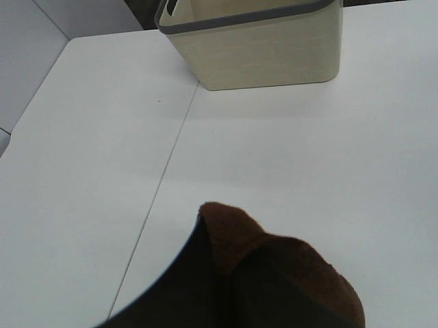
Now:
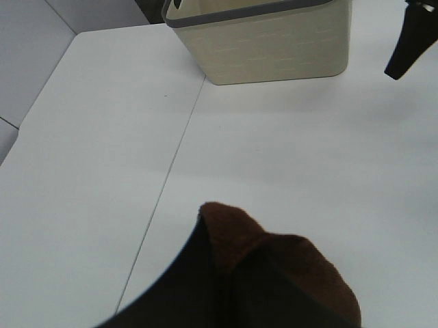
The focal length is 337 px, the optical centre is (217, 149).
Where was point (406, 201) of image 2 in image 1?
[397, 204]
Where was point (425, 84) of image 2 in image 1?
[414, 89]
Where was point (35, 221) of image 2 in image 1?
[28, 227]
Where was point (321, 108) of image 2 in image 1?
[313, 113]
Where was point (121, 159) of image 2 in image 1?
[115, 164]
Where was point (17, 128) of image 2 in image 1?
[9, 133]
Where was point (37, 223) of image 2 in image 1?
[29, 229]
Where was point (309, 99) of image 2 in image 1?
[301, 104]
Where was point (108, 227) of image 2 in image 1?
[101, 232]
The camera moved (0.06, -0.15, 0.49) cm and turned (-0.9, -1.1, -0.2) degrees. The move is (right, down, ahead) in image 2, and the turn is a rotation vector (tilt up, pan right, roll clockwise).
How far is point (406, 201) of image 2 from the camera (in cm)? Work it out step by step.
Same point in image 1: (397, 204)
Lens distortion: small
Without the rotation = (397, 204) rotated by (0.9, 1.1, 0.2) degrees = (405, 200)
Parallax in x = 405 - 406 = -1 px, too small to triangulate
Estimated depth ~ 52.9 cm
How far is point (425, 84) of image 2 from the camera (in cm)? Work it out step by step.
Same point in image 1: (414, 89)
Lens distortion: small
Without the rotation = (414, 89) rotated by (0.9, 1.1, 0.2) degrees = (424, 84)
Parallax in x = 424 - 425 = -1 px, too small to triangulate
Estimated depth ~ 61.3 cm
